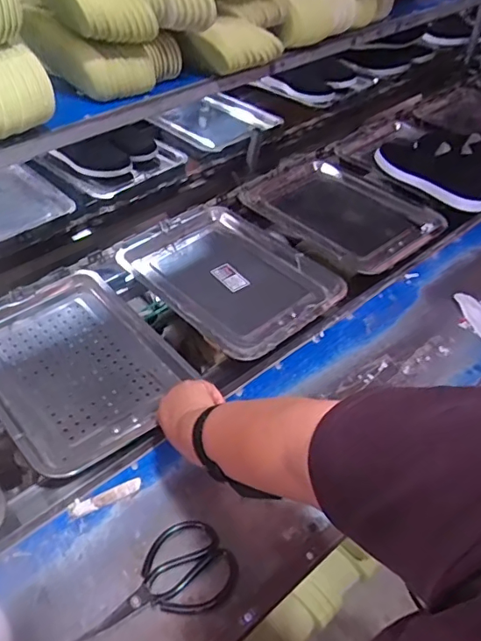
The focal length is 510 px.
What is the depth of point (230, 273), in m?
0.892
